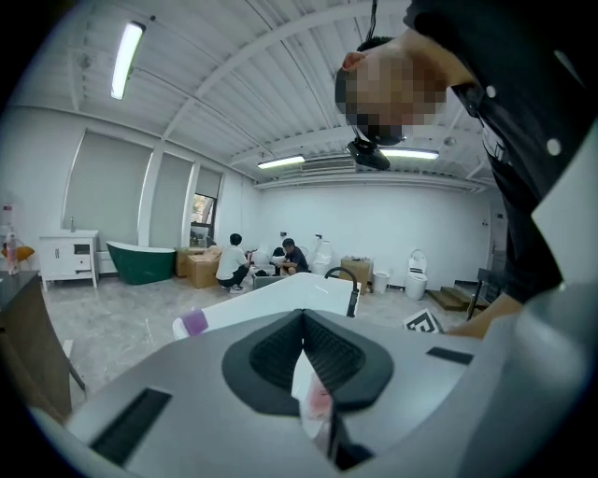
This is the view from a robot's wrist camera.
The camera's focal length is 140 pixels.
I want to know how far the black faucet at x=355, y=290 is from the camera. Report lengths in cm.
about 76.0 cm
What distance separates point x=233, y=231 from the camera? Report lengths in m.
about 3.902 m
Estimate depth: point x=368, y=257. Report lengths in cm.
about 321.3 cm
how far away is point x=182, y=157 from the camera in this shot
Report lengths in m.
about 2.404 m
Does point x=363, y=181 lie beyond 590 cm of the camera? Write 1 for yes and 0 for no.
0
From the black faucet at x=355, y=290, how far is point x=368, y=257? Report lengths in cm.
about 280.7 cm
